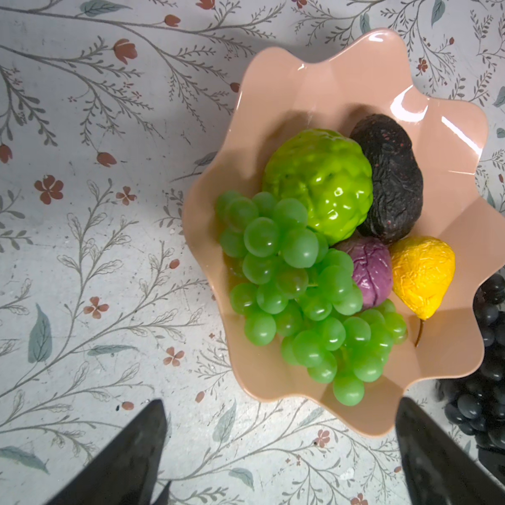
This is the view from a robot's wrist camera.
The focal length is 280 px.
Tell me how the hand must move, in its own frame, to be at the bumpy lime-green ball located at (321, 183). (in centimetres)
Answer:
It's 2.7cm right, 4.7cm up and 10.3cm forward in the gripper's frame.
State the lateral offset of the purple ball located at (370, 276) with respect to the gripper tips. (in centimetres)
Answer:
Estimate: 6.5cm right.
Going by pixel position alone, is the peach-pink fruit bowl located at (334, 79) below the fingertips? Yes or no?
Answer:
No.
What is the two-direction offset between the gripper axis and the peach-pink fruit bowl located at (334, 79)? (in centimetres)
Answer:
To center the peach-pink fruit bowl located at (334, 79) on the tool axis, the gripper moves 4.2cm right and 10.0cm up.
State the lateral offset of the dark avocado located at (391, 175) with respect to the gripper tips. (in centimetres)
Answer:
Estimate: 8.2cm right.
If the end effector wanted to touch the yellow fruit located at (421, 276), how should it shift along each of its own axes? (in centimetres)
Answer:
The hand-frame displacement from the fingertips to the yellow fruit located at (421, 276) is 10.8cm right, 2.1cm down and 11.8cm forward.
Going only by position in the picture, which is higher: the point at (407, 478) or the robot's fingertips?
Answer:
The robot's fingertips are higher in the picture.
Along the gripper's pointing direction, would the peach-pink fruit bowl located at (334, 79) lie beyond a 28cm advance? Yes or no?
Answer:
no
